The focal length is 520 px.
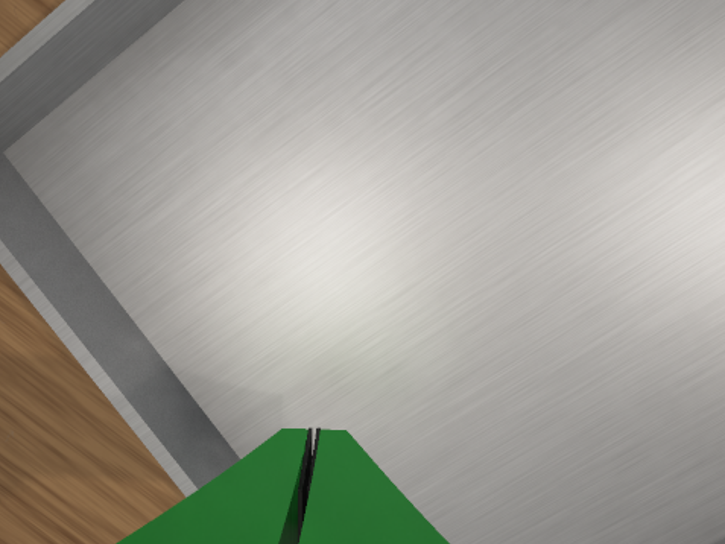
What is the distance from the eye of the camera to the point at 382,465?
0.569 feet

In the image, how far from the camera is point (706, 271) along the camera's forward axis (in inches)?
6.36

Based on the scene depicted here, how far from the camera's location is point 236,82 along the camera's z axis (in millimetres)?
153

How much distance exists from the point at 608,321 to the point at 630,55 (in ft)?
0.254

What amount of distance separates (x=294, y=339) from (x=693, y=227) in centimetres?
12.5

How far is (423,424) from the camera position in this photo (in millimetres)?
171

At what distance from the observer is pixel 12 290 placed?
0.549 feet

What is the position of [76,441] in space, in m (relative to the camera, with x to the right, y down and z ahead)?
(-0.101, 0.060, 0.177)

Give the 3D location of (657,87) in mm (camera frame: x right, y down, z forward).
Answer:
(83, -52, 153)

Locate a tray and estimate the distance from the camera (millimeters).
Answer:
[430,245], 161 millimeters

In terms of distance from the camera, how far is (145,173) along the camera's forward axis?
0.158 metres

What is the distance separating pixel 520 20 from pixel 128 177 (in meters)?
0.125

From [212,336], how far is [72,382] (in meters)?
0.054

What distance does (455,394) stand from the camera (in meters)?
0.169

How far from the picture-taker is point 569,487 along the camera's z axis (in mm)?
174
